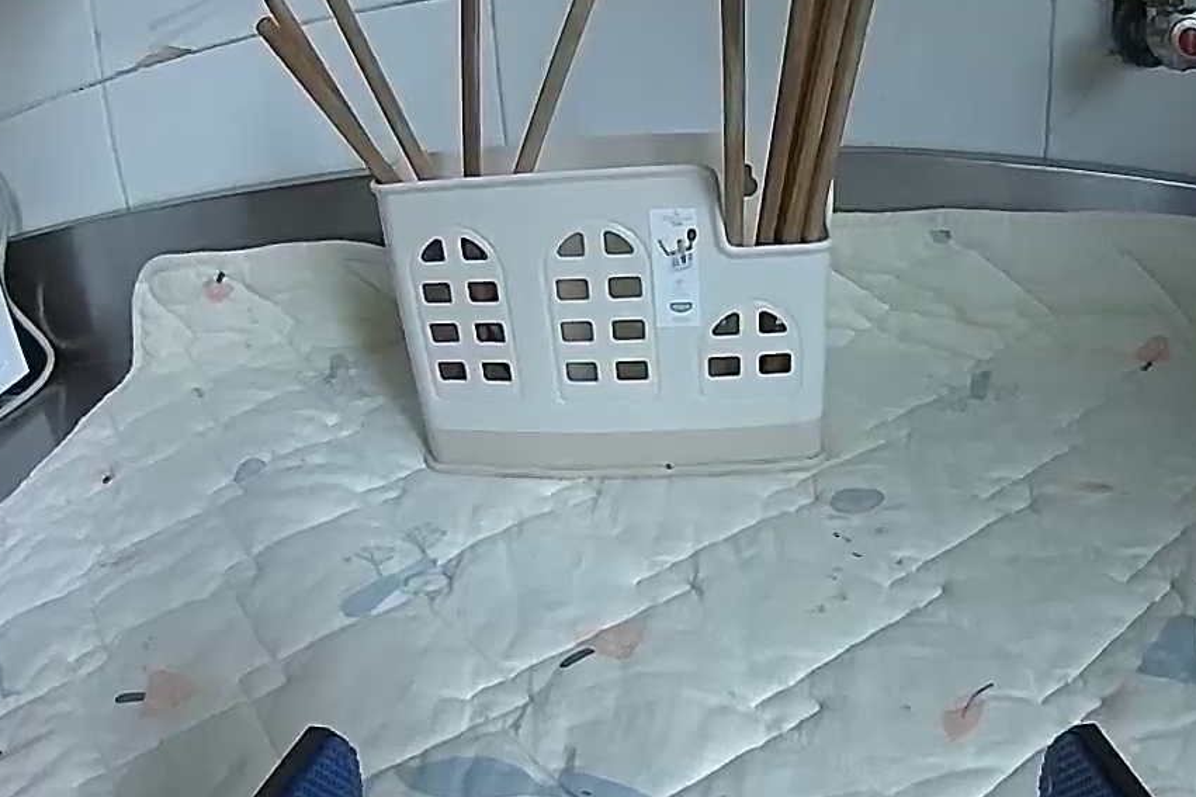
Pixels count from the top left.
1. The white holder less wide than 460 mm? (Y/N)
Y
